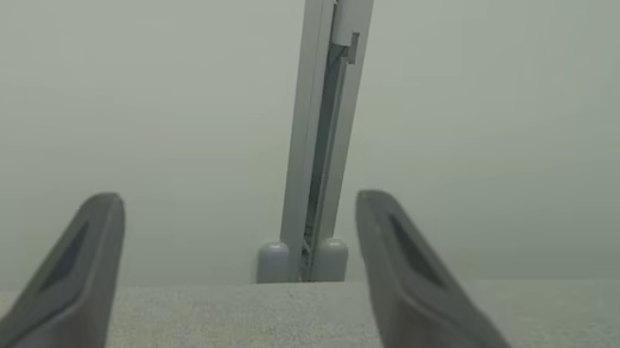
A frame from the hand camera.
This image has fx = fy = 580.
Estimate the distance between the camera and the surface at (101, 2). ~0.569 m
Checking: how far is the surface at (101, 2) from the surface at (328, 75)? ~0.259 m
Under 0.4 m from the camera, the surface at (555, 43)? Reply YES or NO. NO
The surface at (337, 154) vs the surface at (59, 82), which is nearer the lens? the surface at (59, 82)
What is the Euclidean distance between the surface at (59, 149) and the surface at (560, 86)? ~0.583 m
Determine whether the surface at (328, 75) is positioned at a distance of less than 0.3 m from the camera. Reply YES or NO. NO
